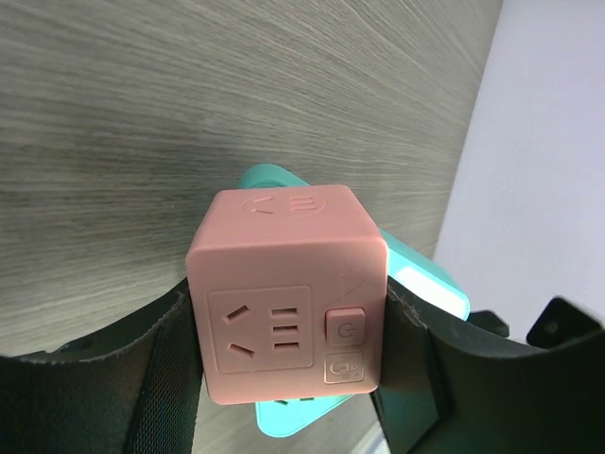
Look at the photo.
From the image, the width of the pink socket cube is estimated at fifty-seven millimetres.
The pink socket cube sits one hundred six millimetres from the camera.
